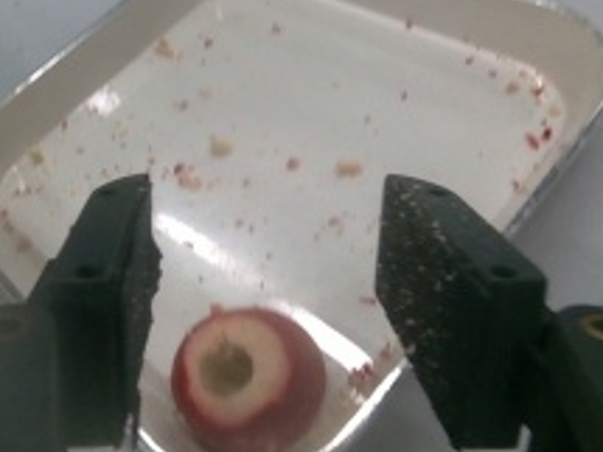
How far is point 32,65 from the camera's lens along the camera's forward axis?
0.741 ft

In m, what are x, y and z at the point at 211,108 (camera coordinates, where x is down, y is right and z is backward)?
(-0.038, -0.029, -0.191)

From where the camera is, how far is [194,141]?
0.184 metres

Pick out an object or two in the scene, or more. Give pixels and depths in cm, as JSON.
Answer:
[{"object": "tray", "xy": [520, 18], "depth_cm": 17.4}]

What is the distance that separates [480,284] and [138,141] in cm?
13.9

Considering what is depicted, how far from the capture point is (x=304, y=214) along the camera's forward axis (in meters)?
0.163

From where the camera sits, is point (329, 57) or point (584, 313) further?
point (329, 57)

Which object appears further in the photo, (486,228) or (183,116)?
(183,116)

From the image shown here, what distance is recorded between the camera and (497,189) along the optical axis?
15.8 cm

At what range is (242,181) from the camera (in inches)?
6.79

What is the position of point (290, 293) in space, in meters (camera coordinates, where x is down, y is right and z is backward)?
(0.016, -0.003, -0.152)

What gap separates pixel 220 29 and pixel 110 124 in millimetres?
53

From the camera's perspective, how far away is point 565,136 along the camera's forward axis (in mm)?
160

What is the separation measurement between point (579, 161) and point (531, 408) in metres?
0.104

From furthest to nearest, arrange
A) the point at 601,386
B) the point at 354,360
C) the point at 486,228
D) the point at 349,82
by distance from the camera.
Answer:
the point at 349,82
the point at 354,360
the point at 486,228
the point at 601,386

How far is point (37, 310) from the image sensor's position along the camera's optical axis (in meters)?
0.066

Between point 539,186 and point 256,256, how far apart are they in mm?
68

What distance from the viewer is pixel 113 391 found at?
0.239ft
